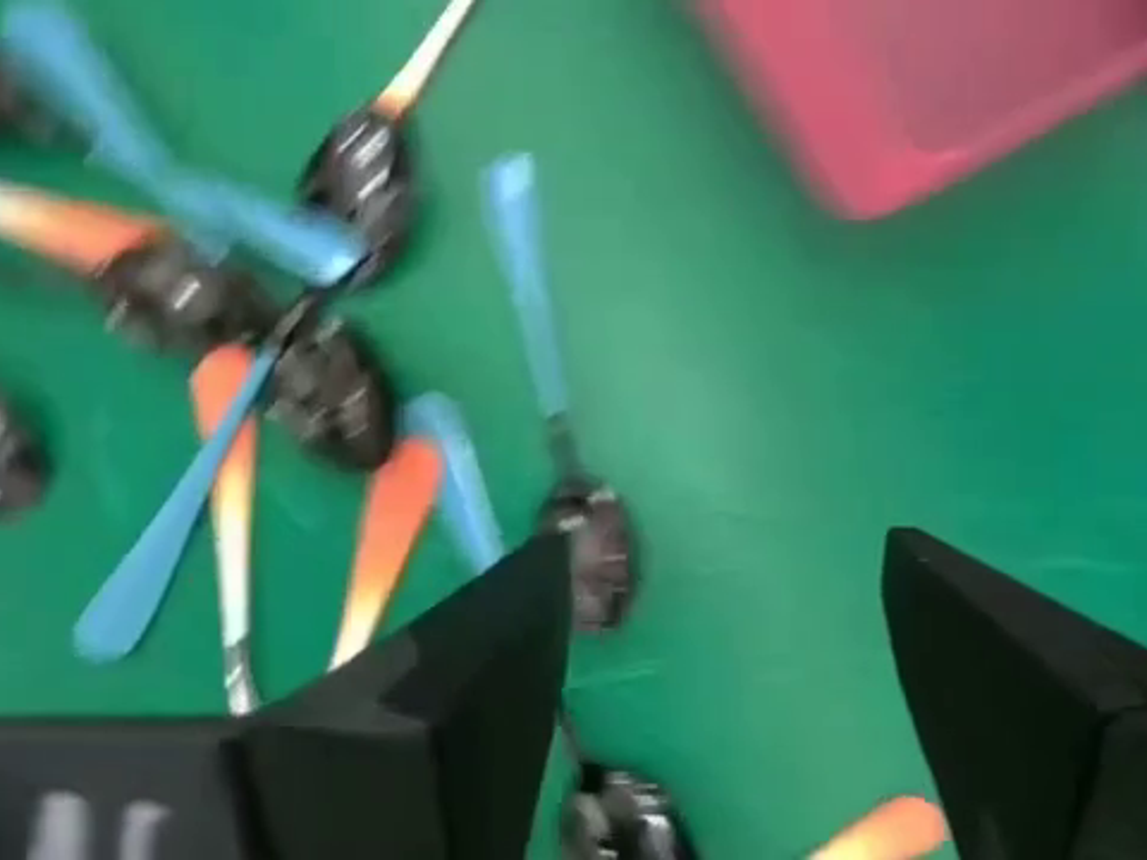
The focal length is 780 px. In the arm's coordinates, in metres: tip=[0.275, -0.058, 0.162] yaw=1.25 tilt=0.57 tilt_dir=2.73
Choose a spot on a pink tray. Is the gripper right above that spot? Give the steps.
Pink tray: at (906, 87)
Spot straight below the gripper: (646, 584)
Error right in the image: about 0.103 m
Error up in the image: about 0.198 m
Image right, in the arm's axes = (cos(yaw), sin(yaw)) = (cos(1.25), sin(1.25)) = (0.315, 0.949)
Image up, in the arm's axes = (-sin(yaw), cos(yaw)) = (-0.949, 0.315)
Move = error right * image right + error up * image up = 0.103 * (0.315, 0.949) + 0.198 * (-0.949, 0.315) = (-0.155, 0.160) m
Target = tip + move = (0.275, -0.058) + (-0.155, 0.160) = (0.120, 0.102) m
Distance to move = sqrt((-0.155)^2 + 0.160^2) = 0.223 m
Lined up (within 0.02 m)? 0.223 >= 0.02, so no
